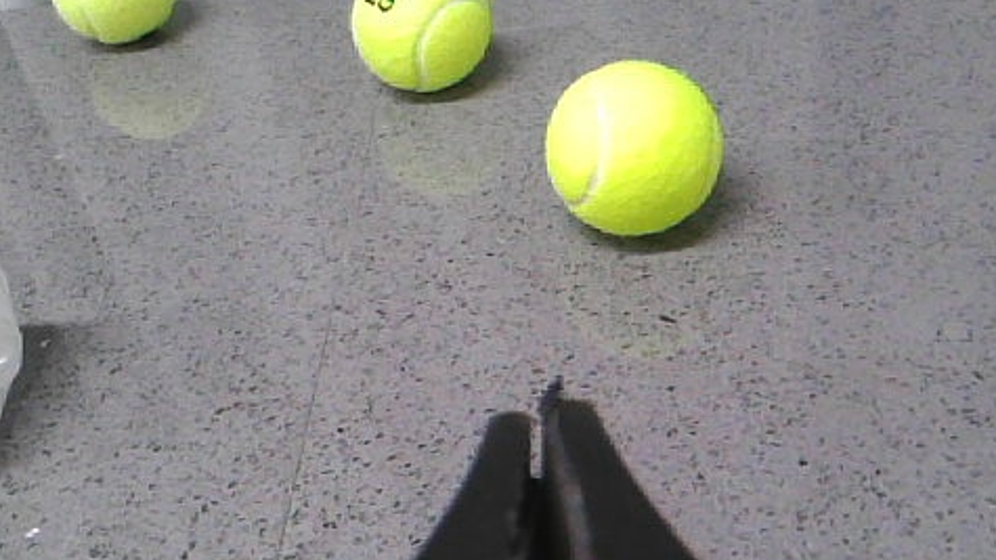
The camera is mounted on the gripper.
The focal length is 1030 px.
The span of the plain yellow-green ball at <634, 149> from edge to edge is 66 mm.
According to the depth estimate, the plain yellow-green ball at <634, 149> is 367 mm from the camera.
